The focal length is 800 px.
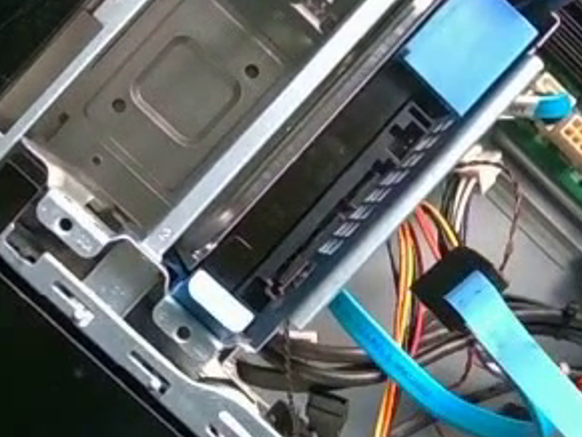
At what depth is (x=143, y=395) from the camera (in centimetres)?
16.7

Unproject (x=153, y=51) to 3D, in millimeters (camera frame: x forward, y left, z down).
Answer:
(328, 57, -70)

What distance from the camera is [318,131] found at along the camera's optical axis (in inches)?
7.39

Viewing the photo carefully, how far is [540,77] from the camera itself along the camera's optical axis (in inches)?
13.06

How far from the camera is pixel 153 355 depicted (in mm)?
166

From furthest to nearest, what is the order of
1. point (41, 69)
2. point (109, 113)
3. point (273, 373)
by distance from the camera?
point (109, 113) → point (273, 373) → point (41, 69)

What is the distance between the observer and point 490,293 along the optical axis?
0.482 feet

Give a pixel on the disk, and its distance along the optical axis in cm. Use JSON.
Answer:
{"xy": [460, 51], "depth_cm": 18.8}

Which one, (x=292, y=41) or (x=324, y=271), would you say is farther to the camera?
(x=292, y=41)

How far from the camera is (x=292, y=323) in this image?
7.62 inches

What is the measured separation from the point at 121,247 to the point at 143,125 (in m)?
0.157

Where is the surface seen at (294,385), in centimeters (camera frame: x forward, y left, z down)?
(28.0, -0.1, 5.9)

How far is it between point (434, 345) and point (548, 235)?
0.096 m

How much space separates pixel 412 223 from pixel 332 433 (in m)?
0.079

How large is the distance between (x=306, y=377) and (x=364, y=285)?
0.233 ft

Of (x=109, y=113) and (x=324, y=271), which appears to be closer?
(x=324, y=271)

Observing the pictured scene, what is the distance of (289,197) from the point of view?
0.611ft

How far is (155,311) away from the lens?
0.578 feet
